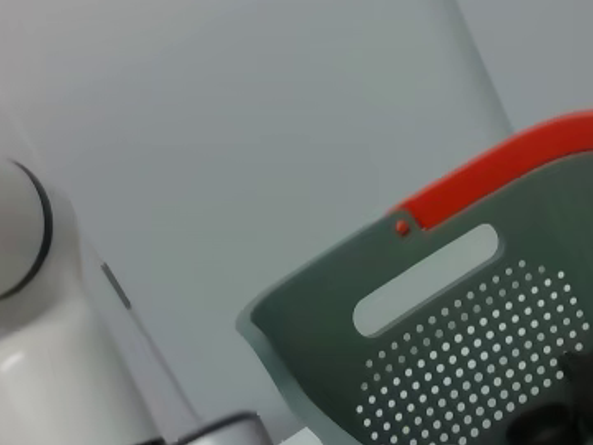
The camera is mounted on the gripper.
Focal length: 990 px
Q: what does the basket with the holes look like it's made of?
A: It looks like it's made of molded plastic.
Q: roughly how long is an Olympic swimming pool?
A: 50 metres
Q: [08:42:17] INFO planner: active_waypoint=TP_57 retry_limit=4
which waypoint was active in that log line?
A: The active waypoint was TP_57.
Q: The spot at (572, 376) vs the spot at (190, 409): is the first one farther from the camera?
A: No.
Q: How far away does the spot at (386, 426) sit from the point where this was shot? Reply in plain English.
A: The photo places the spot at (386, 426) at a depth of 594 millimeters.
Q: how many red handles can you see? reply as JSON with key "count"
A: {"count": 1}
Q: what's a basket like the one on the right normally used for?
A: holding or carrying things, like laundry
